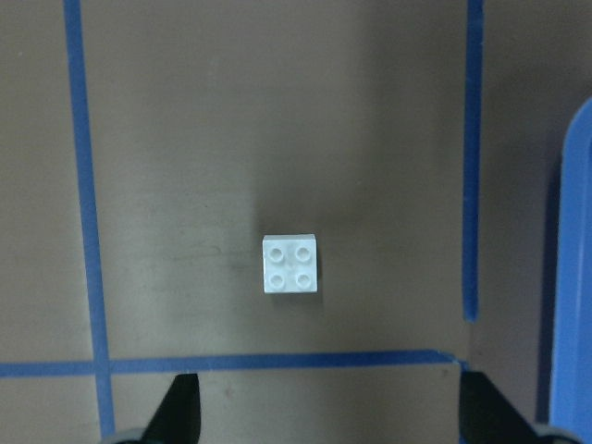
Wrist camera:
From where this photo was taken, how far away is pixel (504, 66)? Roughly is fine. Write numbers in words.
Two hundred fifty-seven millimetres.
What is the distance between the camera and pixel (345, 256)? Roughly is fine. Write numbers in words.
Two hundred seventy-four millimetres.
For this image, determine the depth of pixel (80, 279). Roughly is fine. Write numbers in words.
Two hundred seventy-four millimetres.
If I'm looking through this camera, how far away is pixel (317, 179)? Roughly is fine. Write numbers in words.
Two hundred sixty-seven millimetres.
Give me the direct distance from pixel (345, 256) to pixel (148, 118). Roughly is fine. Write numbers in words.
One hundred forty-eight millimetres.
Estimate how far from the lens pixel (5, 358) is. Roughly is fine. Write numbers in words.
Two hundred eighty millimetres.
From this vantage point, how far off is pixel (148, 118)? Roughly is fine. Write numbers in words.
Two hundred sixty millimetres.
quick q: pixel (290, 163) under 150 millimetres from the cam?
No.
